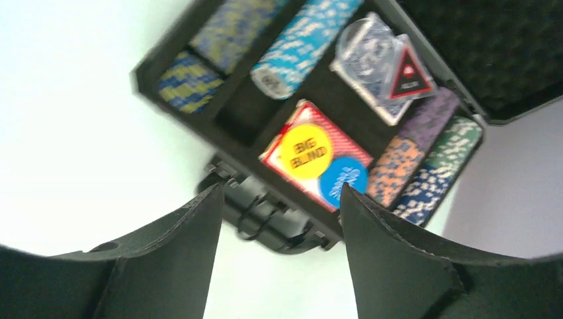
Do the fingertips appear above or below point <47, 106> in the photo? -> below
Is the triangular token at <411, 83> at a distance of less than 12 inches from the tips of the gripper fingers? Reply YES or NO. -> YES
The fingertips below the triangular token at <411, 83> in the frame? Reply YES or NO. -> YES
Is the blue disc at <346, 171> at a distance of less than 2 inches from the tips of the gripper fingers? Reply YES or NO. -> NO
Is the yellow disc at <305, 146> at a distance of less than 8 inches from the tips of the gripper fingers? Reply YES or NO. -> YES
